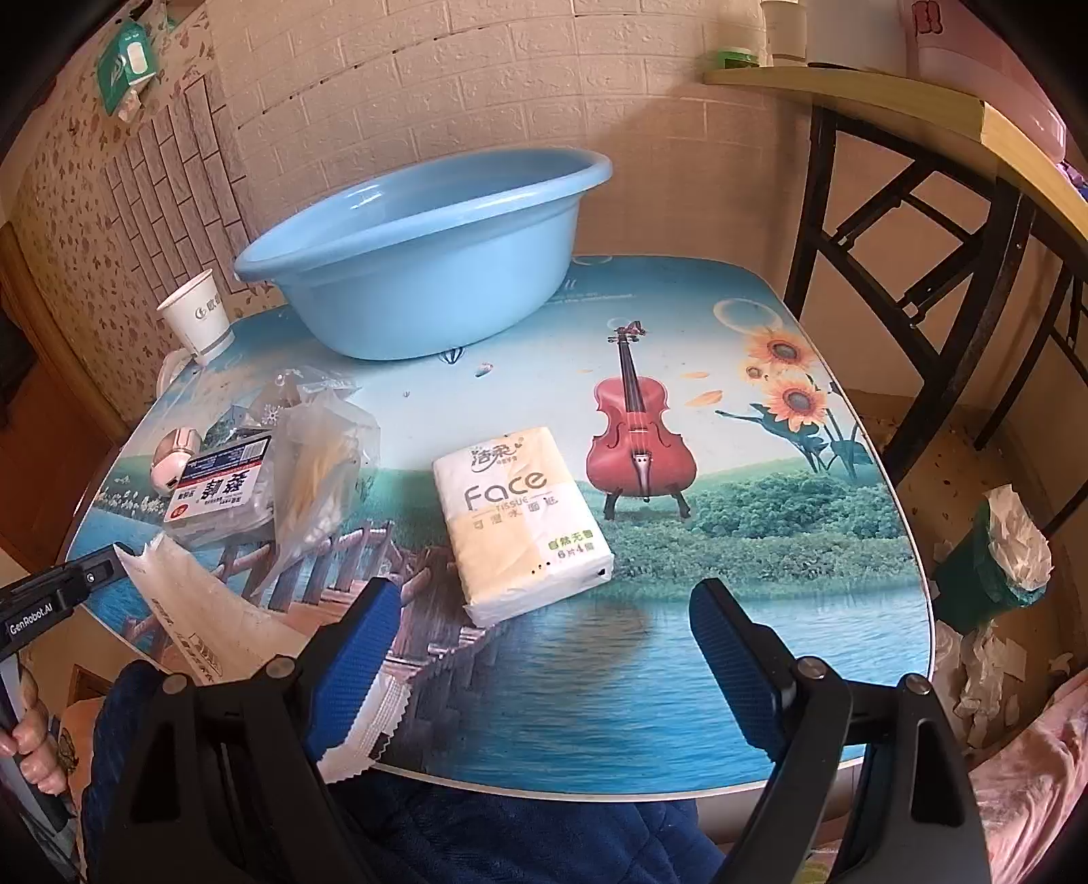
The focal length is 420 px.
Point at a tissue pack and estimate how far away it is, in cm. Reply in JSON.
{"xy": [527, 541], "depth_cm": 12.7}
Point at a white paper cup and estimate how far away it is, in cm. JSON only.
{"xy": [209, 320], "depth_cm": 29.5}
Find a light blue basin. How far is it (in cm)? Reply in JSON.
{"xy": [421, 259], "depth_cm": 16.8}
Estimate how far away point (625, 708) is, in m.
0.11
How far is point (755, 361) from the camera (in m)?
0.21
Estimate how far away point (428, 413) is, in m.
0.21
